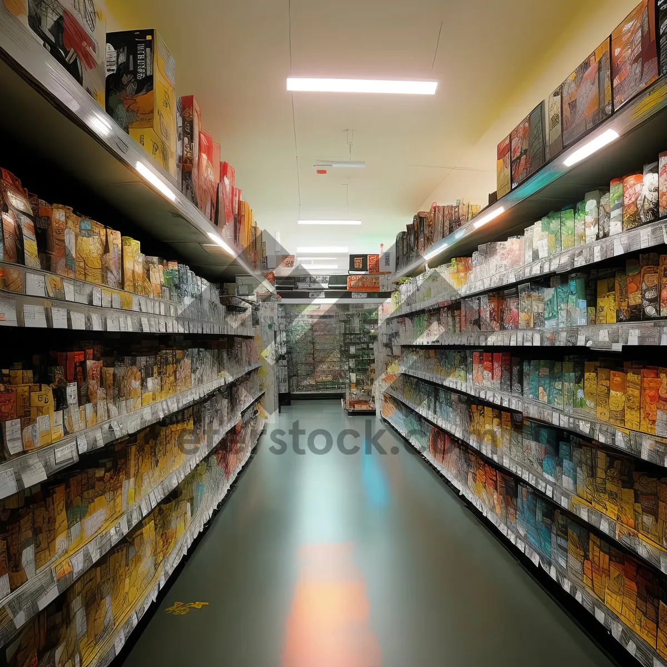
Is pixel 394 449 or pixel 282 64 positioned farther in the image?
pixel 394 449

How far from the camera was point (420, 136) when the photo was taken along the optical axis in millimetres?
5293

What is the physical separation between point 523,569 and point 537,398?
1.12m

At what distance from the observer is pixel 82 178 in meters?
1.82

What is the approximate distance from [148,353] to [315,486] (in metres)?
2.54

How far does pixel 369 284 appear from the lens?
8.34 meters

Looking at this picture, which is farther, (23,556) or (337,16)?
(337,16)

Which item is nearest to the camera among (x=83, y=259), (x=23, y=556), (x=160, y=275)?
(x=23, y=556)

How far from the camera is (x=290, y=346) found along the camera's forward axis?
10555 mm

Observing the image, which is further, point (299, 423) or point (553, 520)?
point (299, 423)

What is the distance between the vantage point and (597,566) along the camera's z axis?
1942 millimetres

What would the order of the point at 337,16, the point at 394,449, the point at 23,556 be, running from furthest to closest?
1. the point at 394,449
2. the point at 337,16
3. the point at 23,556

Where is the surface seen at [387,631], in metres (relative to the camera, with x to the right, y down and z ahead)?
(0.27, 1.51, 2.10)

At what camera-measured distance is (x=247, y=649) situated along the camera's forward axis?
1.98m

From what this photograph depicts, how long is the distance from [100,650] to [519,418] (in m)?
2.52

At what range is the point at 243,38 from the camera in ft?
11.6

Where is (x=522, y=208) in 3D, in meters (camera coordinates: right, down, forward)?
(1.19, -0.79, 2.62)

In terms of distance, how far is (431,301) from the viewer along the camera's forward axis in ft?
13.7

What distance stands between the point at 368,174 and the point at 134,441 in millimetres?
5712

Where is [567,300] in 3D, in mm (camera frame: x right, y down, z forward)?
(1225, -170, 2178)

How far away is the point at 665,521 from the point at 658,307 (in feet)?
2.68

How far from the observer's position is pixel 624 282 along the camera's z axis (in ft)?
5.94

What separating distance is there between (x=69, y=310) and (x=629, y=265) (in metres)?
2.17
